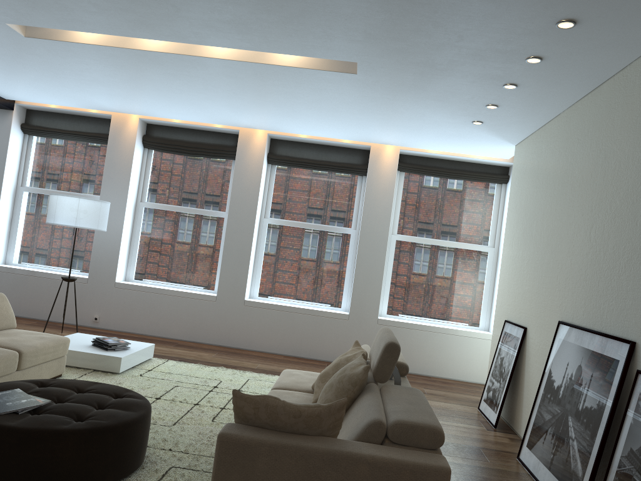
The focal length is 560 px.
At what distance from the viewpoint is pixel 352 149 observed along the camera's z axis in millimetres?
7921

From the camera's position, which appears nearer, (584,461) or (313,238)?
(584,461)

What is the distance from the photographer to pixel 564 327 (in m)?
4.32

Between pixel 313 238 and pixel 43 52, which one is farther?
pixel 313 238

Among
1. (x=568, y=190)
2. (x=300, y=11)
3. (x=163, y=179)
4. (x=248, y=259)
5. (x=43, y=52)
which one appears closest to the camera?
(x=300, y=11)

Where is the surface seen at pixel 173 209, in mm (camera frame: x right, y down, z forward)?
(-2144, -451, 8075)

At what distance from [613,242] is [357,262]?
4.10 m

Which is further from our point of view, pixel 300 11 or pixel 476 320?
pixel 476 320

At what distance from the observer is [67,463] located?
9.19 feet

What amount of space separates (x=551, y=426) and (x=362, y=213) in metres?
4.12

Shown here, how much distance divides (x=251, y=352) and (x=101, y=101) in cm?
380

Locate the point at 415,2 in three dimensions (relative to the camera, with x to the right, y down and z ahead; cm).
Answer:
(58, -145, 337)

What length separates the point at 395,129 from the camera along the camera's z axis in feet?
21.5

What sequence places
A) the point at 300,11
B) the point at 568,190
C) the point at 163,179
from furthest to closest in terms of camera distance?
1. the point at 163,179
2. the point at 568,190
3. the point at 300,11

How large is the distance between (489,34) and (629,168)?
128cm

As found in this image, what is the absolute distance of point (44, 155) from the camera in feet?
27.1

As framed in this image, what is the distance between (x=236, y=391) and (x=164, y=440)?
159 cm

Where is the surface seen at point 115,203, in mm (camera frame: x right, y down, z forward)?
(-2880, -514, 7797)

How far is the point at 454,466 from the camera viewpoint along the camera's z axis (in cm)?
407

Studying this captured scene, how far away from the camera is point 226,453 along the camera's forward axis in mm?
2358

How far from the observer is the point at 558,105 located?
16.1 feet

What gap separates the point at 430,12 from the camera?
3.47 meters

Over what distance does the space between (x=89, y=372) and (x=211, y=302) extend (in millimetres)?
2546
